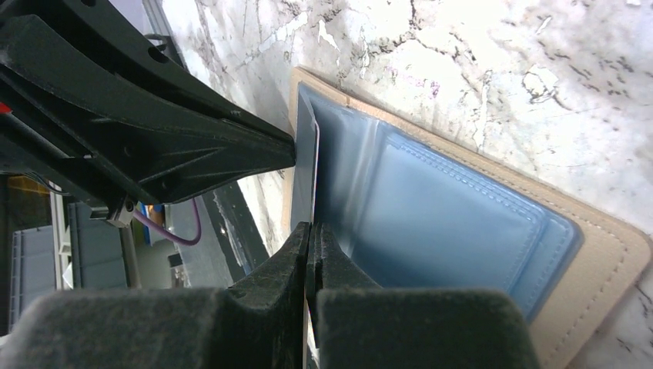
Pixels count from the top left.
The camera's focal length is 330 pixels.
depth of point (28, 243)
(Unit: inches)
71.4 inches
Depth reading at point (163, 31)? (Unit: inches)
18.5 inches
Could you estimate how far point (606, 76) is from the camera? (Unit: inches)
2.8 inches
Which has the larger distance to the camera, point (49, 162) or point (270, 236)?
point (270, 236)
Point (326, 157) is less than 8 inches from camera, true?
yes
Does point (121, 181) lie beyond 3 inches of the camera?
yes
how far apart point (270, 236) and point (49, 162)
(Unit: inches)
5.8 inches
